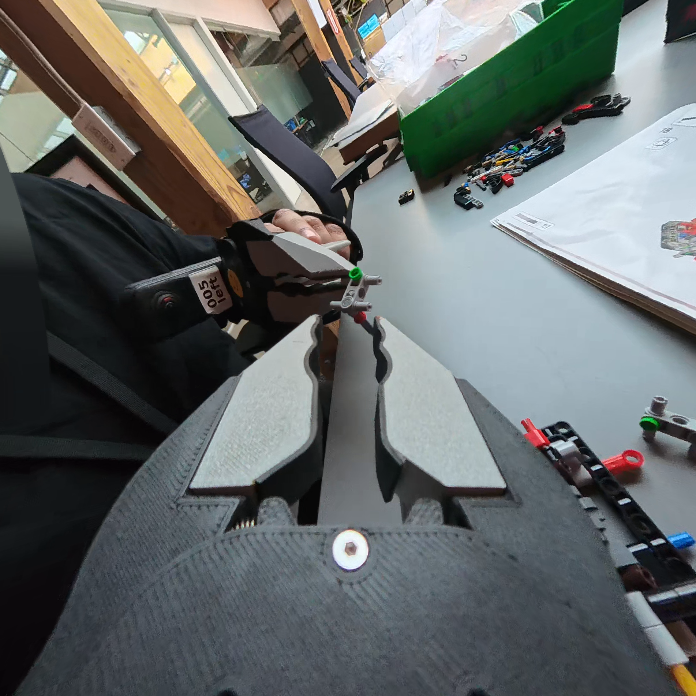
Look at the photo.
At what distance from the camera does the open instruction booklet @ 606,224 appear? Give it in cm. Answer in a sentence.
The depth is 23.9 centimeters.
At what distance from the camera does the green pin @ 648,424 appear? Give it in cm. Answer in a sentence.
The depth is 13.9 centimeters.
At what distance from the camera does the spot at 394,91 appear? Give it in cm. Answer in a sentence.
The depth is 50.4 centimeters.
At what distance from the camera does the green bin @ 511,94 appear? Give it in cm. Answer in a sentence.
The depth is 41.4 centimeters.
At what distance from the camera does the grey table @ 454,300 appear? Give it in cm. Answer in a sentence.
The depth is 28.7 centimeters.
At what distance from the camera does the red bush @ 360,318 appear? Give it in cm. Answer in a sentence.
The depth is 15.8 centimeters.
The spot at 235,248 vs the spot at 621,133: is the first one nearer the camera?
yes
